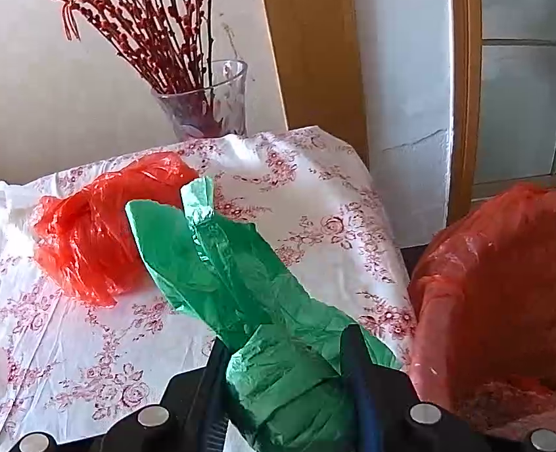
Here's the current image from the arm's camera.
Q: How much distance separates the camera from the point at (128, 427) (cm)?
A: 7.2 cm
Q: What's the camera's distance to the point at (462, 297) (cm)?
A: 20.2 cm
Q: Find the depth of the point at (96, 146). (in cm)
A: 86.6 cm
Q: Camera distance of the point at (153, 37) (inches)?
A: 17.8 in
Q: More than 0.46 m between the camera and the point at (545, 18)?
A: Yes
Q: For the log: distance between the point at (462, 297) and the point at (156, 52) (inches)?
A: 17.7 in
